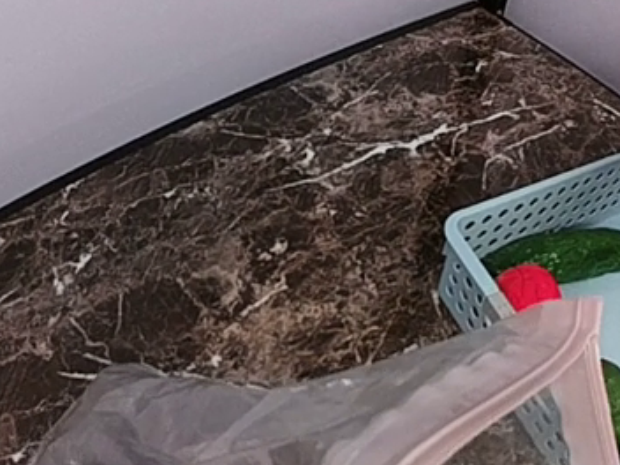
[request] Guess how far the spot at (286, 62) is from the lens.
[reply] ~64.0 centimeters
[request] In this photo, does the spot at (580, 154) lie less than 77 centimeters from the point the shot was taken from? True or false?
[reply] true
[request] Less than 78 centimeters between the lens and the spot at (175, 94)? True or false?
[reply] true
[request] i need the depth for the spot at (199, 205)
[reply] ~50.2 centimeters
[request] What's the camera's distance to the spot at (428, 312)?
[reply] ~44.3 centimeters
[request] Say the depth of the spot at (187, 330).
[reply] ~42.7 centimeters
